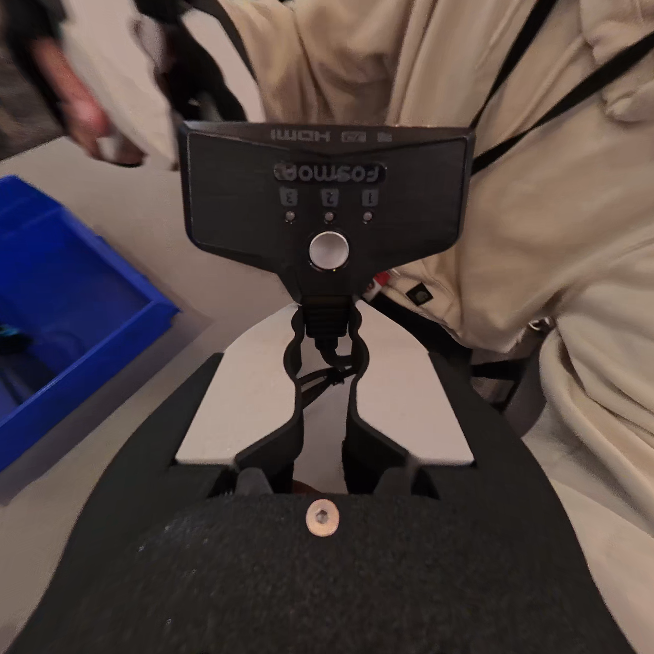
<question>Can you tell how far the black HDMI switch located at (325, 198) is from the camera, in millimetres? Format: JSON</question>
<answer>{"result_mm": 91}</answer>
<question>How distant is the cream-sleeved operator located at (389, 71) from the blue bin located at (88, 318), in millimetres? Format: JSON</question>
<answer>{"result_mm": 502}</answer>
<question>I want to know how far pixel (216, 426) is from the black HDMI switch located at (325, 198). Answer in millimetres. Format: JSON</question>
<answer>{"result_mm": 76}</answer>
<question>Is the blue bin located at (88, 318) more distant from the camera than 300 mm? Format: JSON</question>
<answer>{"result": true}</answer>
